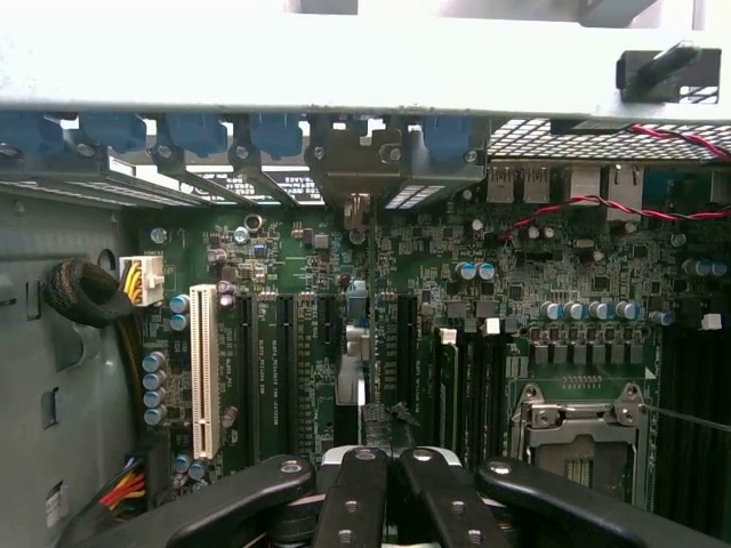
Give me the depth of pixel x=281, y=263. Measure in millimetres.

230 mm

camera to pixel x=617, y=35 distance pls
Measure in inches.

3.2 in

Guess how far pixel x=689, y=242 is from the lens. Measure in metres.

0.238 m

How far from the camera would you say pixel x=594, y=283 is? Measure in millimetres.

236 mm

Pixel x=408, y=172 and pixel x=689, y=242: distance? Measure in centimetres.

19.9 cm

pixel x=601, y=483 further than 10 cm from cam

yep

